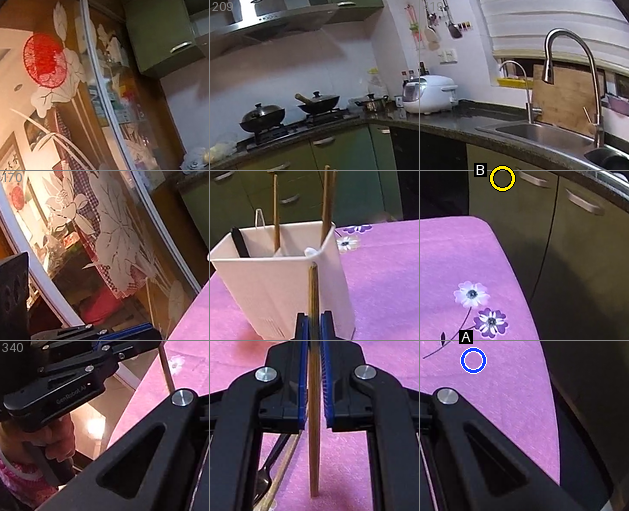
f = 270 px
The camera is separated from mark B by 26.7 inches.
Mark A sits 9.9 inches from the camera.
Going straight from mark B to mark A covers 27.8 inches.
